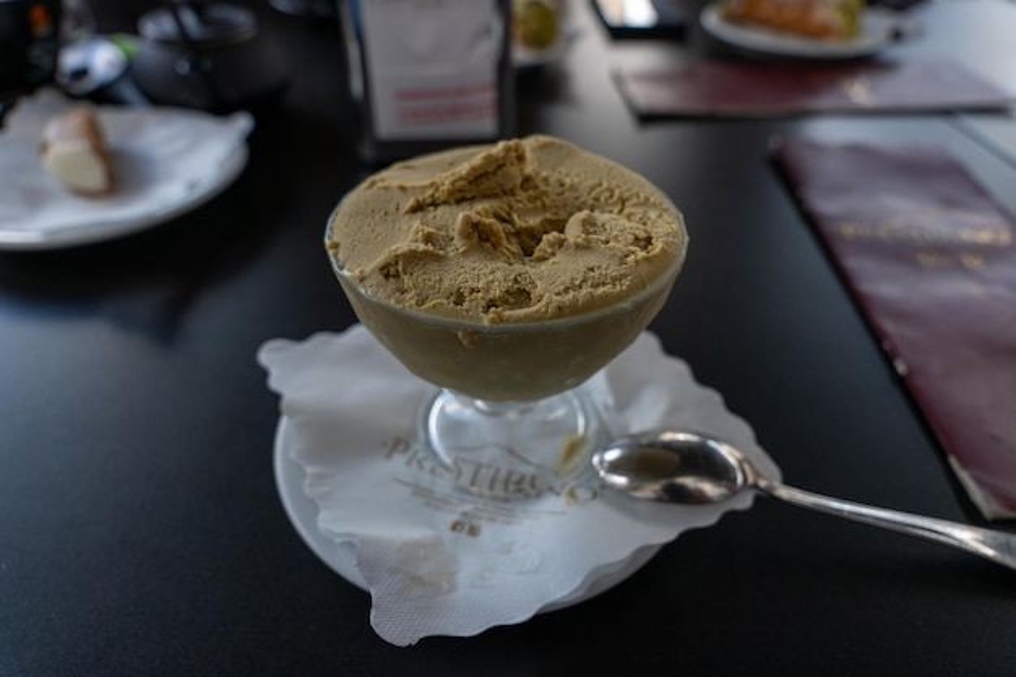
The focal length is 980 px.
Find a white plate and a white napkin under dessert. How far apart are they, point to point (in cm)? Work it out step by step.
White plate: at (349, 557), depth ≈ 29.3 cm
White napkin under dessert: at (458, 530), depth ≈ 30.3 cm
Gap in the image plane ≈ 3.3 cm
Depth gap = 30.3 − 29.3 = 1.0 cm
Straight-line distance = √(gap in the image plane² + depth gap²) = √(3.3² + 1.0²) = 3.4 cm
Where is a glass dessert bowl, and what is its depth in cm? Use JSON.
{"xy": [507, 296], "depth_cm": 27.7}
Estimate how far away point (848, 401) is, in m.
0.369
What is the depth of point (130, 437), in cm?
34.8
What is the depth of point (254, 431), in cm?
35.1
